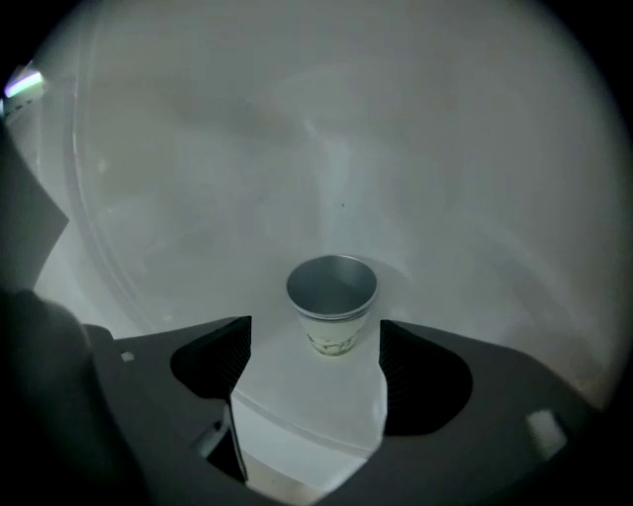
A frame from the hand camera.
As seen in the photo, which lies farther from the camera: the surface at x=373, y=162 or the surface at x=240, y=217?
The surface at x=240, y=217

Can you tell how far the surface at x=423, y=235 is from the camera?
Approx. 0.248 m

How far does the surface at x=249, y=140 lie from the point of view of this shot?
Approx. 0.276 m

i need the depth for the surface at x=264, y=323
Approx. 0.280 m

